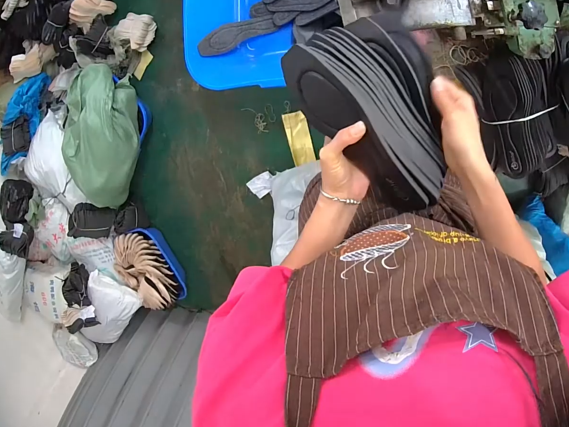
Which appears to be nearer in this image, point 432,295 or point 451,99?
point 432,295

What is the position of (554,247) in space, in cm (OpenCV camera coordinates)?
(109.1, 15.5, 80.6)

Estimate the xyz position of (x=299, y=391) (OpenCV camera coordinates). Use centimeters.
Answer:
(0.4, 12.6, 18.1)

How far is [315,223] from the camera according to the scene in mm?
360

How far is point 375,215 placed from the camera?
0.390m

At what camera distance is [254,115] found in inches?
53.10

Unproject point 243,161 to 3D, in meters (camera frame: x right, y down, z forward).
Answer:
(-0.218, -0.265, 1.491)

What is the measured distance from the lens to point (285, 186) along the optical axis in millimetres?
1322

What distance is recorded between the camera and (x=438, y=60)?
46.7cm

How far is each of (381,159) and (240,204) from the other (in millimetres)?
1381

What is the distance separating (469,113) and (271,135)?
46.88 inches

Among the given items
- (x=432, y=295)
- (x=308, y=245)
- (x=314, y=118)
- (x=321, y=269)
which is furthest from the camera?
(x=308, y=245)

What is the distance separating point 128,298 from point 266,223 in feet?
3.938

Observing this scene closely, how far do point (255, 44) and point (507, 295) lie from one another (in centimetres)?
85.3

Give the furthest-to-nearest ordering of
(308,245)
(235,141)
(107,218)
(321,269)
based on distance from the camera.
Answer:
(107,218)
(235,141)
(308,245)
(321,269)

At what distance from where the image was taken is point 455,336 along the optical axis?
0.179 m

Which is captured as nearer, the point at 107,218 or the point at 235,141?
the point at 235,141

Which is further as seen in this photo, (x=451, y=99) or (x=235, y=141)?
(x=235, y=141)

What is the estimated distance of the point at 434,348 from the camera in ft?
0.589

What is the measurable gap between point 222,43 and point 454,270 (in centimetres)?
78.9

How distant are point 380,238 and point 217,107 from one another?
132.8 cm

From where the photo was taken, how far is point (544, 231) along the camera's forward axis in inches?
34.69

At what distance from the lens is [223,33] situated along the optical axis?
0.697 m
